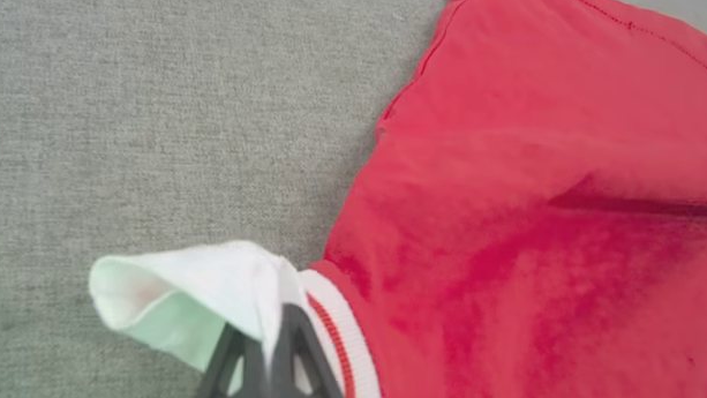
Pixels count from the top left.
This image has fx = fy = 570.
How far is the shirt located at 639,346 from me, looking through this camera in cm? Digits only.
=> 17.9
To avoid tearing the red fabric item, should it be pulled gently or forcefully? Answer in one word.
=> Gently
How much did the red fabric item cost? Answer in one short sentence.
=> The photo doesn't show what it cost, so I can't tell.
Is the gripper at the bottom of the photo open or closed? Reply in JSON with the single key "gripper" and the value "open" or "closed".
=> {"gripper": "closed"}
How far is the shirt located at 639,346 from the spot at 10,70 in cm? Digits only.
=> 20.7
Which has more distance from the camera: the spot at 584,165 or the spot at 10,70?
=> spot at 584,165
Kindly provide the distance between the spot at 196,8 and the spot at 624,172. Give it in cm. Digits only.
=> 15.9
